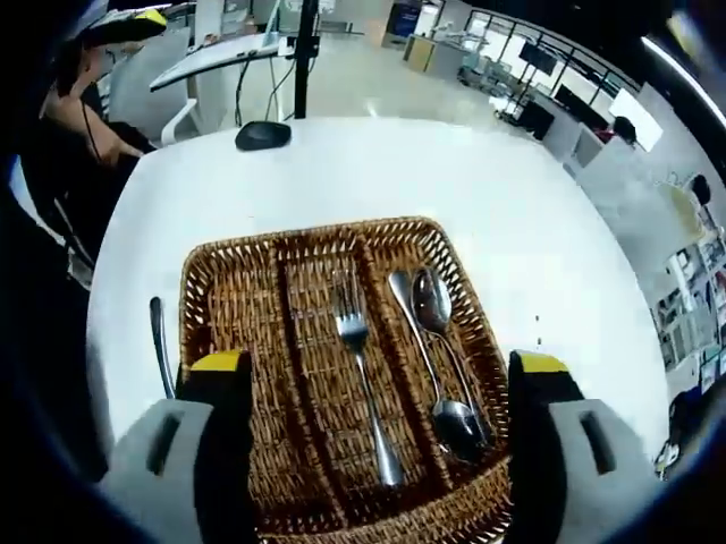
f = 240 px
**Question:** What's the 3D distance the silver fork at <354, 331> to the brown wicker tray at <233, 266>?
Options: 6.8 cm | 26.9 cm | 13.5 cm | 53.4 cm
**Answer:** 13.5 cm

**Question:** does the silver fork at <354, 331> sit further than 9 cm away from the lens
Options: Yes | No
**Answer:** Yes

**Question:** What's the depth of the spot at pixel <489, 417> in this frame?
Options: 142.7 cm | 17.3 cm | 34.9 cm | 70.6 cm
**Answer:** 17.3 cm

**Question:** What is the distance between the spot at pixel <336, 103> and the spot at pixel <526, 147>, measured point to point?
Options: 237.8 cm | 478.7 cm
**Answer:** 237.8 cm

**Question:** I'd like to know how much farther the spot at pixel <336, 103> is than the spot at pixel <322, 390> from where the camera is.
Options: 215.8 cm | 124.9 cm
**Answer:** 215.8 cm

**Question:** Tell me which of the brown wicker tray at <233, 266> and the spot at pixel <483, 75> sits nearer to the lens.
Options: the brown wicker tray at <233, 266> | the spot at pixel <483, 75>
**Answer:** the brown wicker tray at <233, 266>

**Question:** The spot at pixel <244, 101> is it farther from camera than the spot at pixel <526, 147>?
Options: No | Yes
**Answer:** Yes

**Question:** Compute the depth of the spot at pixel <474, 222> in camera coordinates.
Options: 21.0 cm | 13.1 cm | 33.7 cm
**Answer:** 33.7 cm

